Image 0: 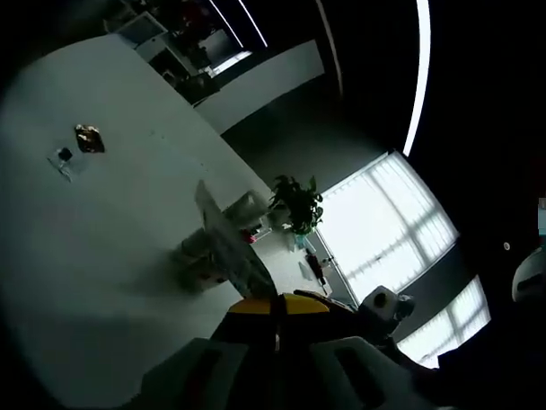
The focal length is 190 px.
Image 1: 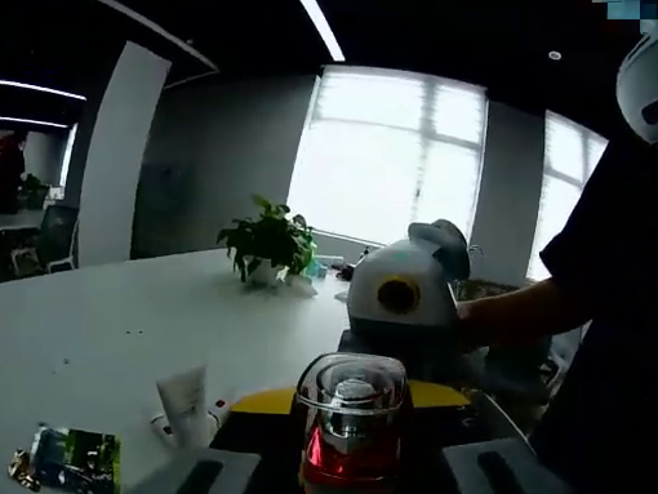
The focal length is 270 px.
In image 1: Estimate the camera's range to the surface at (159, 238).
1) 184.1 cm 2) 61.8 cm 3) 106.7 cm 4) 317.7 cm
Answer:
4
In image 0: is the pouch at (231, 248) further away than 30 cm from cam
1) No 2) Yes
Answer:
1
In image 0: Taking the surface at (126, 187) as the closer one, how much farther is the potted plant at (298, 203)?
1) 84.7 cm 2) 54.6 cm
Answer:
1
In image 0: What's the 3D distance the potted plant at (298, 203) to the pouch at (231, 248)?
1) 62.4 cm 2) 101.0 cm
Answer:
2
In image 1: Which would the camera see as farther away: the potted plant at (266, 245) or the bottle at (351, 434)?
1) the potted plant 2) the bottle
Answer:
1
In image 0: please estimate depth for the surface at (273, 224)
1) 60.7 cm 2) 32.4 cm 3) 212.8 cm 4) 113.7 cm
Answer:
4
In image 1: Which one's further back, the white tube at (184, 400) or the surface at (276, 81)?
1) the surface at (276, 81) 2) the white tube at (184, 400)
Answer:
1
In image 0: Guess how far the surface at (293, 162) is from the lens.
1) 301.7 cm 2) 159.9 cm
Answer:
1
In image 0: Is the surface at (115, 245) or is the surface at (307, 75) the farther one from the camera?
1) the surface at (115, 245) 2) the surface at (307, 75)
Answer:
2
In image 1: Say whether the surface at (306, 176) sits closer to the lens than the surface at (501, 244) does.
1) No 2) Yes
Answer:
1
